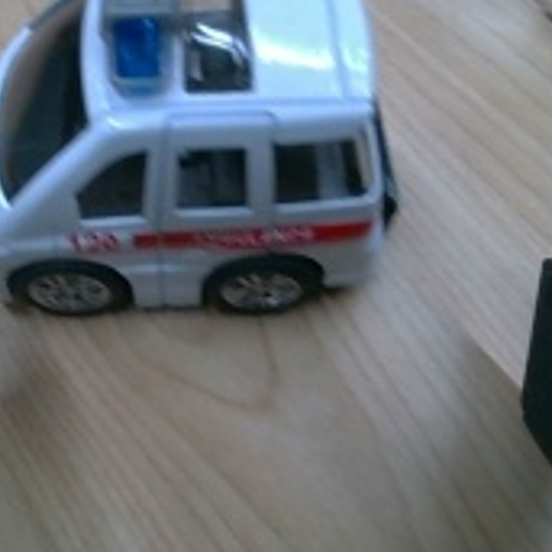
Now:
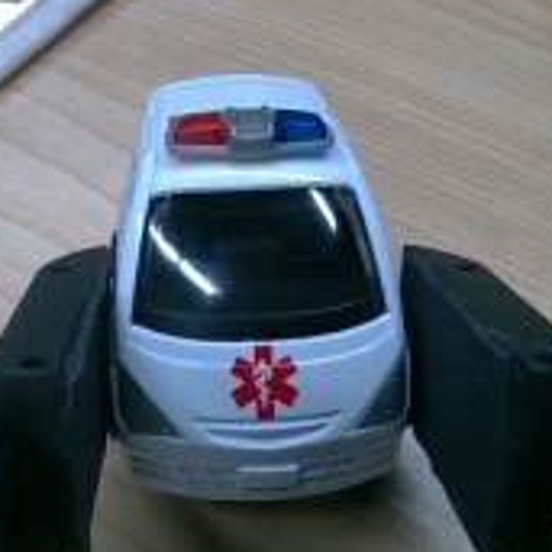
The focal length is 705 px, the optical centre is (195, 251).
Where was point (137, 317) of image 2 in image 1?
moved
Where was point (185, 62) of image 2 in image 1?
out of view
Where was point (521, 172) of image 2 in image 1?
out of view
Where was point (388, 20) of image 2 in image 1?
out of view
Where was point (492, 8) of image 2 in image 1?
out of view
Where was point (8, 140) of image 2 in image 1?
out of view
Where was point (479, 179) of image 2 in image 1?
out of view
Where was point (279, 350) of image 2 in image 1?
out of view
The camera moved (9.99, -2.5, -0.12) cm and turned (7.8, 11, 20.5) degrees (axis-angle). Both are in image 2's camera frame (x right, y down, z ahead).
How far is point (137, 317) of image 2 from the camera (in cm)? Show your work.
Same point in image 1: it moved, so can't triangulate
Depth by eye ≈ 8.3 cm
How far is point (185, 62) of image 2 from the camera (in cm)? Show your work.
Same point in image 1: out of view, so can't triangulate
Depth by eye ≈ 17.6 cm
